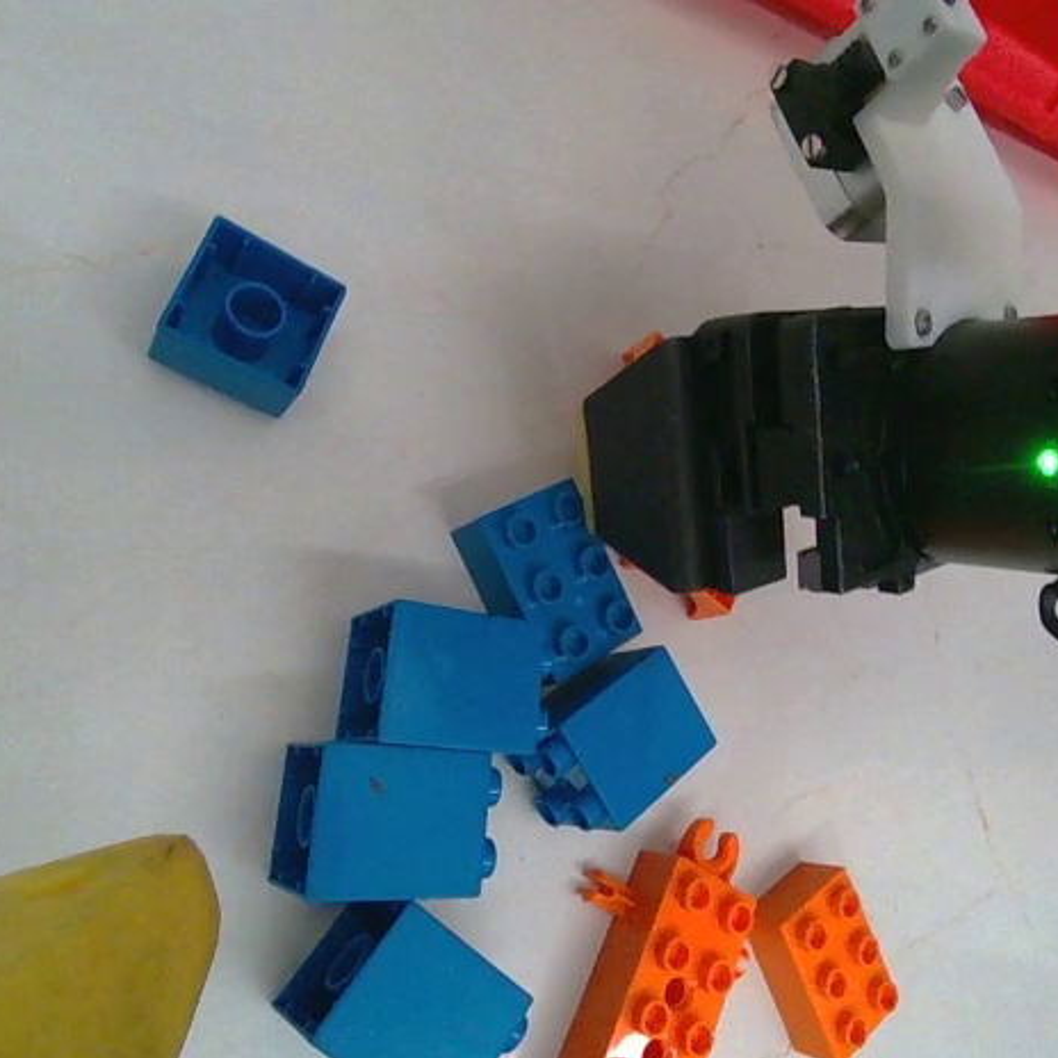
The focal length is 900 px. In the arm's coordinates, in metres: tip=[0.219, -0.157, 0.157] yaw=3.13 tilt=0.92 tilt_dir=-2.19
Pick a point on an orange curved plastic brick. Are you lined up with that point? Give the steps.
Orange curved plastic brick: pixel (671, 958)
Spot straight below the gripper: (330, 837)
Error right in the image ≈ 0.095 m
Error up in the image ≈ -0.034 m
Image right, in the arm's axes = (cos(yaw), sin(yaw)) = (cos(3.13), sin(3.13)) = (-1.000, 0.012)
Image up, in the arm's axes = (-sin(yaw), cos(yaw)) = (-0.012, -1.000)
Move = error right · image right + error up · image up = 0.095 · (-1.000, 0.012) + (-0.034) · (-0.012, -1.000) = (-0.095, 0.035) m
New position = tip + move = (0.219, -0.157) + (-0.095, 0.035) = (0.124, -0.122) m
Length of the move = √((-0.095)² + 0.035²) = 0.101 m
Lined up (within 0.02 m)? 0.101 ≥ 0.02, so no
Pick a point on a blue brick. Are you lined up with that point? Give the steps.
Blue brick: pixel (249, 313)
Spot straight below the gripper: (330, 837)
Error right in the image ≈ -0.023 m
Error up in the image ≈ 0.118 m
Image right, in the arm's axes = (cos(yaw), sin(yaw)) = (cos(3.13), sin(3.13)) = (-1.000, 0.012)
Image up, in the arm's axes = (-sin(yaw), cos(yaw)) = (-0.012, -1.000)
Move = error right · image right + error up · image up = -0.023 · (-1.000, 0.012) + 0.118 · (-0.012, -1.000) = (0.022, -0.118) m
New position = tip + move = (0.219, -0.157) + (0.022, -0.118) = (0.241, -0.275) m
Length of the move = √(0.022² + (-0.118)²) = 0.120 m
Lined up (within 0.02 m)? 0.120 ≥ 0.02, so no
